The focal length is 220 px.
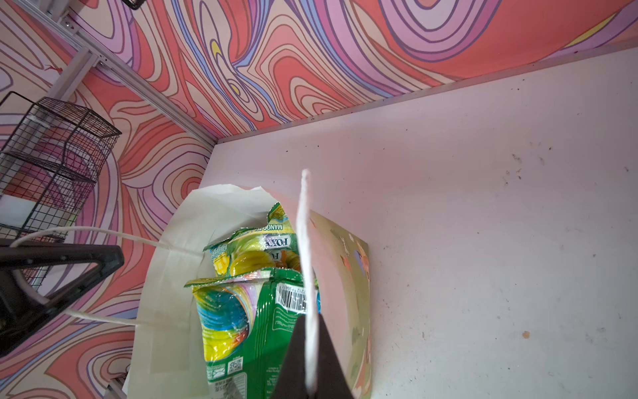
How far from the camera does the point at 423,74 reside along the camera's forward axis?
1.503 ft

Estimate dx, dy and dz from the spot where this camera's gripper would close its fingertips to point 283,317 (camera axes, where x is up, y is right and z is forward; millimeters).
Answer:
(-42, -17, 92)

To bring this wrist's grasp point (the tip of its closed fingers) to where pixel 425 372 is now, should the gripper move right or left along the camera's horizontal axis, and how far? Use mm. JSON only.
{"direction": "right", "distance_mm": 156}

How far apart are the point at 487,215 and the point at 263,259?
0.32 m

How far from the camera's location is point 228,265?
0.24m

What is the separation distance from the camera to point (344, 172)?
0.48 m

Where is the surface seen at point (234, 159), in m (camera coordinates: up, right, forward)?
(0.118, -0.230, 0.721)

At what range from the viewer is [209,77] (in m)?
0.60

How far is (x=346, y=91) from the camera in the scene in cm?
54.0

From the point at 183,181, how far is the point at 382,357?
2.494 ft

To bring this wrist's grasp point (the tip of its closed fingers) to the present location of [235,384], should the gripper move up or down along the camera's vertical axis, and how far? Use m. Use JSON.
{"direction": "down", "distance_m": 0.091}

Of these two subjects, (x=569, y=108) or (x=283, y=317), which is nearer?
(x=283, y=317)

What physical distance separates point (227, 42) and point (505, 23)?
0.53 metres

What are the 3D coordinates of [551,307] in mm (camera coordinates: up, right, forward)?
(-117, 284, 257)

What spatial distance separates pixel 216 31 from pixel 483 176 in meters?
0.58

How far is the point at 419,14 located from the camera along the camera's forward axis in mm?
376

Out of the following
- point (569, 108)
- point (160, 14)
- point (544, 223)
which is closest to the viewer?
point (544, 223)

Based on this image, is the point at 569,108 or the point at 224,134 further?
the point at 224,134

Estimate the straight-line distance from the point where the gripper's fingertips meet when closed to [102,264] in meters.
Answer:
0.18

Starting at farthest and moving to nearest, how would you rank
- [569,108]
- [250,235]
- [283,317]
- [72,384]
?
[72,384], [569,108], [250,235], [283,317]

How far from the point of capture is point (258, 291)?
0.19m

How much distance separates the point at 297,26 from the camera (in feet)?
1.45

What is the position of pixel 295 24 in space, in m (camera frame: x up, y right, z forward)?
(0.321, -0.020, 0.439)

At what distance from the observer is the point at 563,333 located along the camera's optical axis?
0.24 meters

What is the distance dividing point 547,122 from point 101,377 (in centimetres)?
109.3

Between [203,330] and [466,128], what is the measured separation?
18.51 inches

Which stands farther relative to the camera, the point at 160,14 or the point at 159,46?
the point at 159,46
